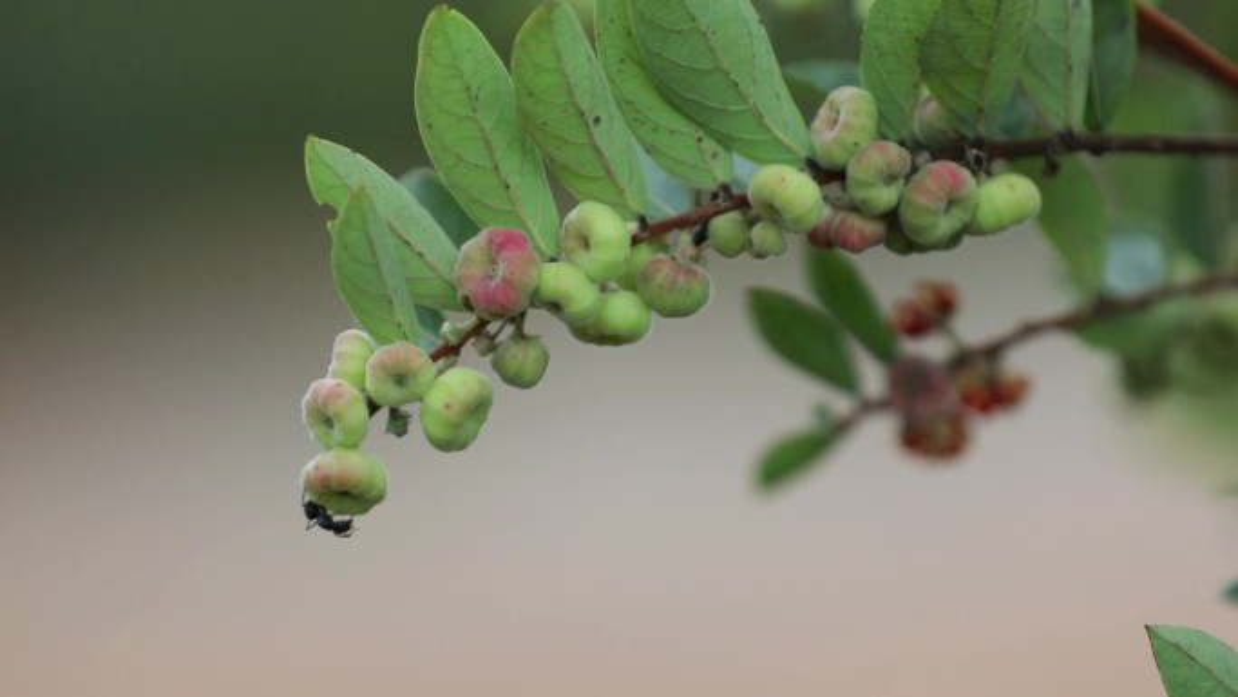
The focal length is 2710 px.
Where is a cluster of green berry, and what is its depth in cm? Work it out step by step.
Position in the image: (504, 295)
Endpoints: (301, 477), (688, 238)
Size in the image = √((688 - 301)² + (477 - 238)²) = 455 px
Physical size ≈ 4.8 cm
Depth = focal length × physical size / size in the image = 2710 × 4.8 / 455 = 28.6 cm
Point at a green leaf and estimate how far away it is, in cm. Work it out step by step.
Position in the image: (480, 131)
Endpoints: (429, 15), (543, 256)
Size in the image = √((543 - 429)² + (256 - 15)²) = 267 px
Physical size ≈ 2.9 cm
Depth = focal length × physical size / size in the image = 2710 × 2.9 / 267 = 29.4 cm
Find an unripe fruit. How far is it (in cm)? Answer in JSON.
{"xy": [496, 274], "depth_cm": 28.6}
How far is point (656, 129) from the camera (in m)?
0.31
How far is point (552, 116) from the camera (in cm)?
29.3
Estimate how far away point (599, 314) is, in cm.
29.2
